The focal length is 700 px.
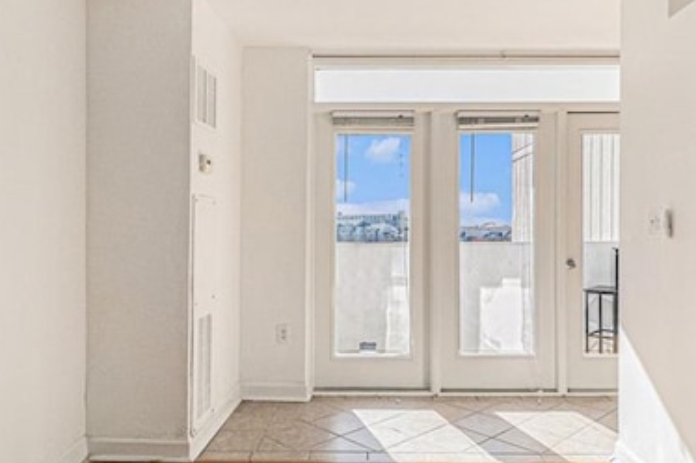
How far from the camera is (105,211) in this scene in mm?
3507

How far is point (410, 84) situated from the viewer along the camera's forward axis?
4.78 metres

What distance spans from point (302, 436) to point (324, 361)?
0.99m

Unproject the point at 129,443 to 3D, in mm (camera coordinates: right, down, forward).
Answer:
(-1076, 1045, 3499)

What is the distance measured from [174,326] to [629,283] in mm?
2193

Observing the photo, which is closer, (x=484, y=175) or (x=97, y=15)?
(x=97, y=15)

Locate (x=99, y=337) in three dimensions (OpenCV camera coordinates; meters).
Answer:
(-1.23, 0.53, 3.52)

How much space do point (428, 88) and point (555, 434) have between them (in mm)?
2354

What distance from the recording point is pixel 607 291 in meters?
4.69

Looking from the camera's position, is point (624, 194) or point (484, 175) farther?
point (484, 175)

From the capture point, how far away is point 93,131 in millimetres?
3503

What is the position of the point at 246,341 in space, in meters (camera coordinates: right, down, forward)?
(-0.67, 0.72, 4.66)

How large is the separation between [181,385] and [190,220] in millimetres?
816

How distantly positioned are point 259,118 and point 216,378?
1711 millimetres

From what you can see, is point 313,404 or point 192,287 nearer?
point 192,287

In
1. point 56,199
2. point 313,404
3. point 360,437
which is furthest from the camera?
point 313,404

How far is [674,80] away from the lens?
2775 mm

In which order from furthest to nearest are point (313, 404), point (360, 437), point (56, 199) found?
1. point (313, 404)
2. point (360, 437)
3. point (56, 199)

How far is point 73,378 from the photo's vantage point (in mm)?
3386

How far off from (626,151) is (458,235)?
163cm

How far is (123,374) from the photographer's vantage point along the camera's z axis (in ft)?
11.5

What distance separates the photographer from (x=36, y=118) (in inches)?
119

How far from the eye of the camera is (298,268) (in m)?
4.62
